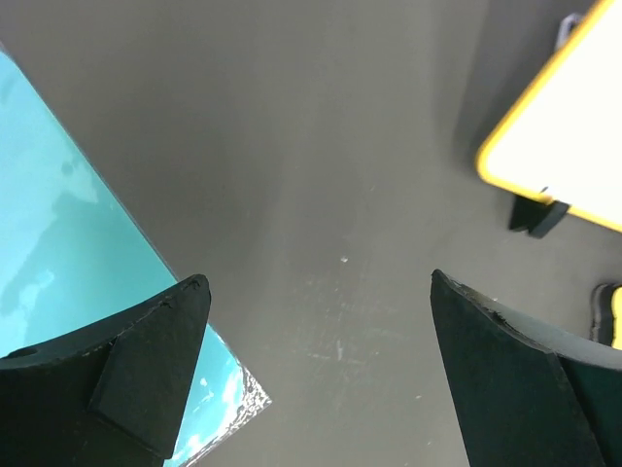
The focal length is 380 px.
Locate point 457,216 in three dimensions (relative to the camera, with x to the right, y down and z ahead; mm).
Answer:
(100, -13, 269)

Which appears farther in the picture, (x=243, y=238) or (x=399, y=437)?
(x=399, y=437)

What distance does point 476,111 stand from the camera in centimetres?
26.6

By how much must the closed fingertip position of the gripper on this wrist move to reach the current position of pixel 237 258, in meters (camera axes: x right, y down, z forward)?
(-0.047, -0.005, 0.074)

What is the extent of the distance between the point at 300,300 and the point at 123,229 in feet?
0.358

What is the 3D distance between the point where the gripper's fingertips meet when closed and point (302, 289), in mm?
90

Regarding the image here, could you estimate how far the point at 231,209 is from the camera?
8.64 inches

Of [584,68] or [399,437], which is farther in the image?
[399,437]

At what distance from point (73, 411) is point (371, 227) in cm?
20.1

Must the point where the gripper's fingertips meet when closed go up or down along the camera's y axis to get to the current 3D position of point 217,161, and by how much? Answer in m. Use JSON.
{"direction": "up", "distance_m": 0.060}

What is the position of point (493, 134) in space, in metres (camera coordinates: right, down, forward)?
(0.108, -0.061, 0.230)

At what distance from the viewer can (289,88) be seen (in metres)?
0.223

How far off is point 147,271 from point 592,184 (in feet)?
0.949

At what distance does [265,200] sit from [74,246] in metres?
0.103

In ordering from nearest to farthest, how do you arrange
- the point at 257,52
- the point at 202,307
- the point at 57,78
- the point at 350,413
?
the point at 202,307 < the point at 57,78 < the point at 257,52 < the point at 350,413

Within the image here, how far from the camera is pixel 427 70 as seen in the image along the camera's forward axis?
251mm

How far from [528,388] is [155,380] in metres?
0.091

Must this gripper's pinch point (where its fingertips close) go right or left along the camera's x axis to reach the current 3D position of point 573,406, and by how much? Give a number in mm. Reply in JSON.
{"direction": "right", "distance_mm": 43}

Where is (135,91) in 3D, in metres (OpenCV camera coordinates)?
(-0.095, -0.075, 0.198)

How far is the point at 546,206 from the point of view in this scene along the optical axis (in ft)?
0.851

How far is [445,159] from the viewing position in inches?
10.29

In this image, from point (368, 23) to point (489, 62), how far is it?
9.5 cm

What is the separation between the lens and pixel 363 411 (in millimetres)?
260

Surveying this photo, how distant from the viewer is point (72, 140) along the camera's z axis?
7.48 inches

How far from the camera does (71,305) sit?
0.196 m

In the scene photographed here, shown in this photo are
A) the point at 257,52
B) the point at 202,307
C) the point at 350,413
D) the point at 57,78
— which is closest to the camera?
the point at 202,307

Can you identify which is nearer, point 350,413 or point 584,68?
point 584,68
